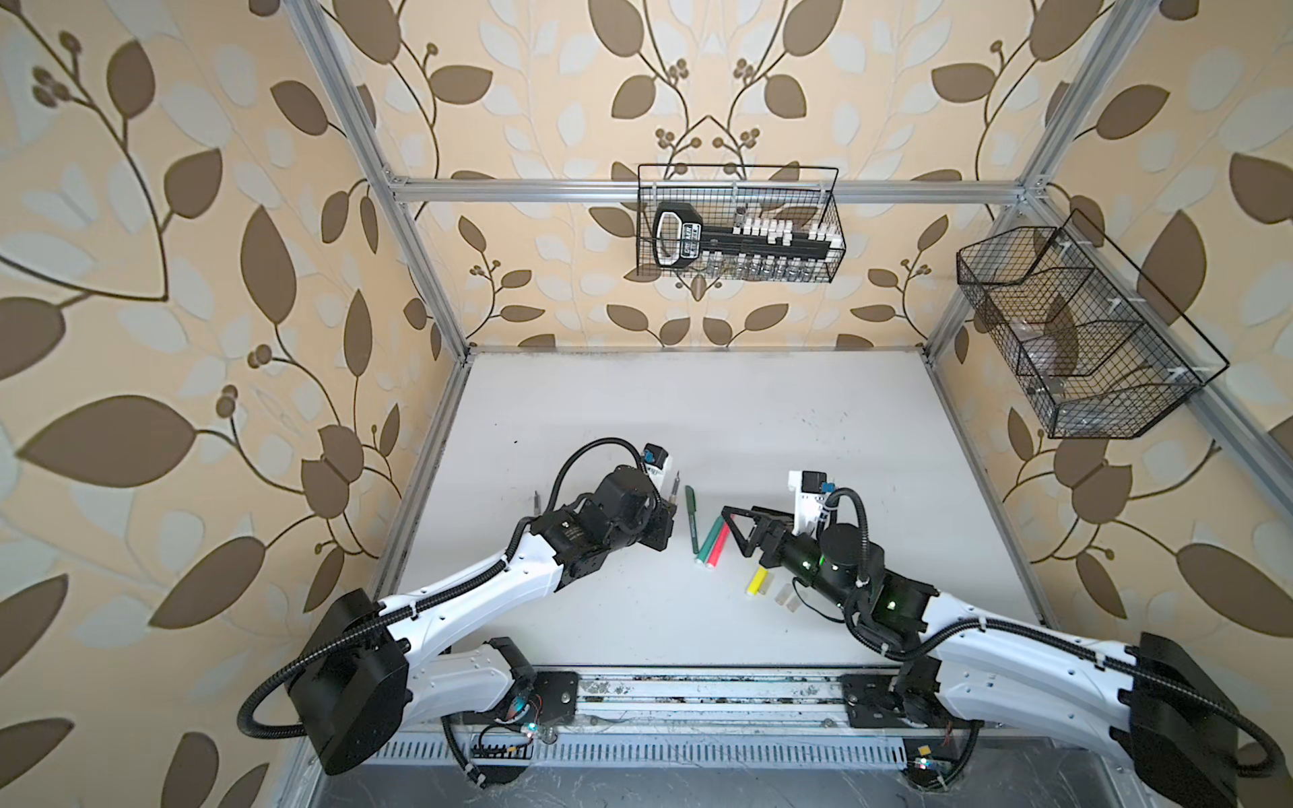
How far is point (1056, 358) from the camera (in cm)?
80.5
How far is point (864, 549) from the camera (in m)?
0.55
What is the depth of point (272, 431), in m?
0.69
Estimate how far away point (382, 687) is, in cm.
39.5
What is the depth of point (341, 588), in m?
0.83
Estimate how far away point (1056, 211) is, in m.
0.87
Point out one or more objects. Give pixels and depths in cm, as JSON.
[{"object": "black socket rail tool", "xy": [755, 247], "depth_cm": 83.4}]
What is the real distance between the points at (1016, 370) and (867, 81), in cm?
51.7
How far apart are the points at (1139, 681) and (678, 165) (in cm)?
91.4
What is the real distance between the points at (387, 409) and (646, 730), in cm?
73.8
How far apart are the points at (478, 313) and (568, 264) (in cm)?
27.8
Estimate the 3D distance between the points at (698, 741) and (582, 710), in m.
0.18
